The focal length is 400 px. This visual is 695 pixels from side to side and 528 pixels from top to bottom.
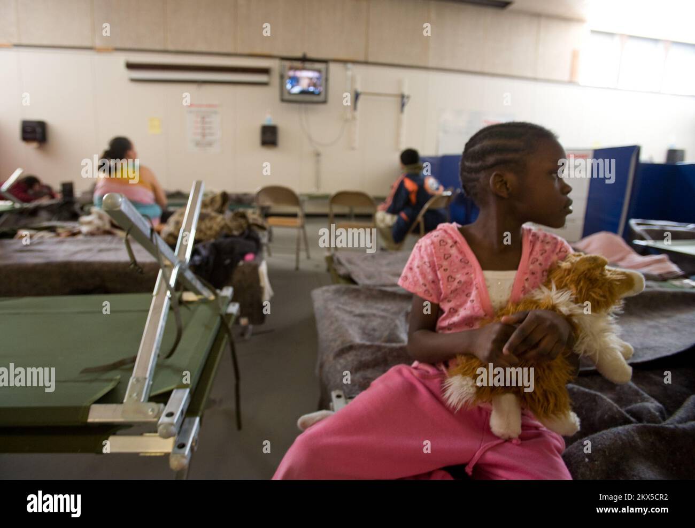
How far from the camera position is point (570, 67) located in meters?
5.15

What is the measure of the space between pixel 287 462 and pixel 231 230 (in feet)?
6.47

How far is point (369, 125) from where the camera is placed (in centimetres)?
643

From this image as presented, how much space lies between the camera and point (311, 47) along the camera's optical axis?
590cm

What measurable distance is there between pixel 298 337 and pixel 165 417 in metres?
1.38

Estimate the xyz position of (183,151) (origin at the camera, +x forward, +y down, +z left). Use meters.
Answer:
(6.10, -1.72, 2.50)

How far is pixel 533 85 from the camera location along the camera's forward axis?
20.7 ft

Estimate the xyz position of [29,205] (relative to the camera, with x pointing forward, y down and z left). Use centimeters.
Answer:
(321, -47, 255)

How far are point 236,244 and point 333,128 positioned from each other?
4.72m

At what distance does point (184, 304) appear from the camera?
156 cm

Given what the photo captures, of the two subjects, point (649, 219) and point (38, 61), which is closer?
point (649, 219)

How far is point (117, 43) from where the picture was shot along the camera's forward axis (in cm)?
526

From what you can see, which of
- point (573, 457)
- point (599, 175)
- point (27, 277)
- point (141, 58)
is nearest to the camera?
point (573, 457)

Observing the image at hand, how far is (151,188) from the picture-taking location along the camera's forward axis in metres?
3.21

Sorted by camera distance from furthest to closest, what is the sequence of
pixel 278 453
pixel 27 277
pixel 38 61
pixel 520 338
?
pixel 38 61 → pixel 27 277 → pixel 278 453 → pixel 520 338

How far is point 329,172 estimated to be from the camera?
6496 millimetres

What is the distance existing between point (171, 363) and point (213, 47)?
5.81 meters

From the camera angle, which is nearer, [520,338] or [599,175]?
[520,338]

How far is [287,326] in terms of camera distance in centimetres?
240

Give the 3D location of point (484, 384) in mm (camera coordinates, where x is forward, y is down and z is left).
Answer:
(696, 210, -237)

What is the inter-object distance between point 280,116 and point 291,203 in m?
2.80

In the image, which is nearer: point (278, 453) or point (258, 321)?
point (278, 453)

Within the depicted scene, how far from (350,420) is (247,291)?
151 cm
